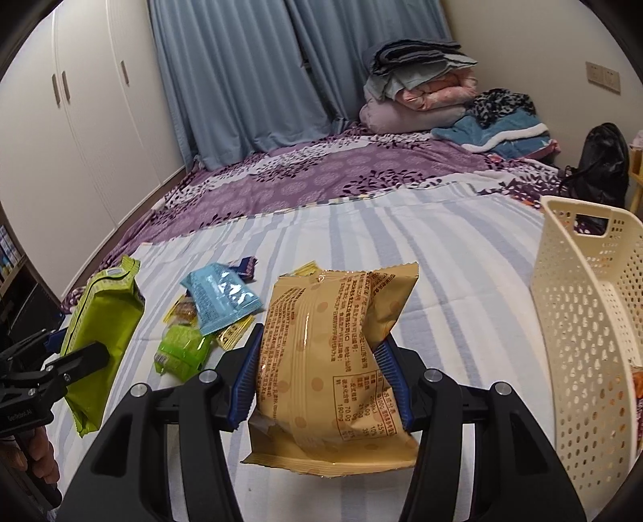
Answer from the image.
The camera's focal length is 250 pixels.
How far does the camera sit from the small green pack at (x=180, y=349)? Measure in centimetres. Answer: 23.2
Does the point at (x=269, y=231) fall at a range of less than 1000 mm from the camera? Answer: yep
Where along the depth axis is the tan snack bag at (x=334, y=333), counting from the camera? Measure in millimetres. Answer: 87
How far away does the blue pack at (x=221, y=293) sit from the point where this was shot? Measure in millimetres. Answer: 285
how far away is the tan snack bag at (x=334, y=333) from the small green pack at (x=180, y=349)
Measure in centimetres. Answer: 22.8
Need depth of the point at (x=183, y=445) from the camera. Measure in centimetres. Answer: 4.5
